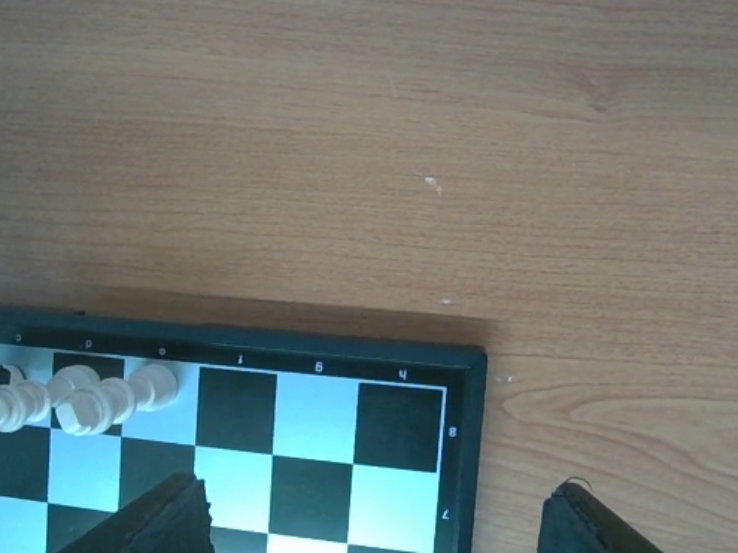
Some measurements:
**Question:** Who is nearer to the camera, the surface at (60, 63) or the surface at (373, 400)?
**Answer:** The surface at (373, 400)

**Question:** Depth reading at the surface at (707, 9)? Answer in mm.
**Answer:** Approx. 217 mm

**Question:** distance from camera to the surface at (492, 27)? Answer in mm.
**Answer:** Approx. 228 mm

**Question:** Between the surface at (60, 63) and the surface at (439, 75), what's the distance? Answer in mm.
**Answer:** Approx. 161 mm

**Question:** How far is the surface at (439, 75) from where the picture was taken? Answer in mm.
**Answer:** Approx. 230 mm

**Question:** What's the z-distance of the surface at (497, 361) from the camera? Answer in mm.
**Answer:** Approx. 227 mm

**Question:** Work out how far the surface at (497, 361) is from the surface at (287, 67). Answer in mm.
**Answer:** Approx. 144 mm

**Question:** Check whether the distance from the camera to the surface at (287, 67) is below 320 mm. (Y/N)
**Answer:** Y

